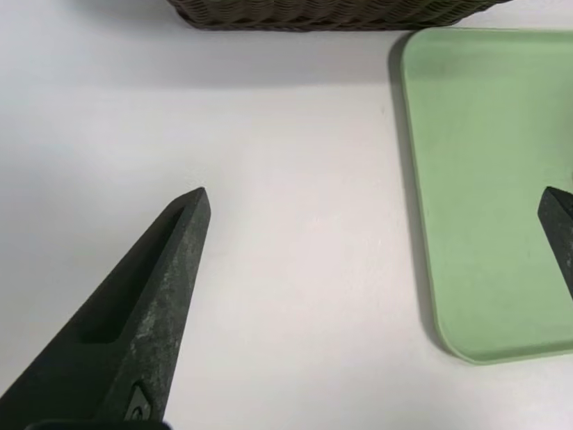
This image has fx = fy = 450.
Estimate depth: pixel <443, 231>. No need to be exact. Reply in plain English.
About 0.33 m.
What's the distance between pixel <443, 231> and pixel <188, 57>? No need to be exact. Reply in plain English.
0.24 m or so.
Camera distance of pixel <145, 93>? No need to be exact. Reply in plain English.
I'd say 0.35 m.
Along the viewing direction, how far away is pixel <188, 57>? No need to be exact. Reply in plain English.
Approximately 0.36 m.
